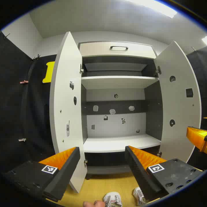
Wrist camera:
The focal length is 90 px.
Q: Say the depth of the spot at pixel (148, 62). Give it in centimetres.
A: approximately 53.7 centimetres
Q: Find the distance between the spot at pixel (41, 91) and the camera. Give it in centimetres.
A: approximately 83.2 centimetres
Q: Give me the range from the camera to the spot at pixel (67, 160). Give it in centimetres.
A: approximately 9.3 centimetres
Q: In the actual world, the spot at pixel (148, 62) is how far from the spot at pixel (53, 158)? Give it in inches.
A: approximately 28.6 inches
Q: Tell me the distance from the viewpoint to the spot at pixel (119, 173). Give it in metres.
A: approximately 0.396 metres
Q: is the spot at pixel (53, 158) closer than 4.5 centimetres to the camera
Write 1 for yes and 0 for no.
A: 0
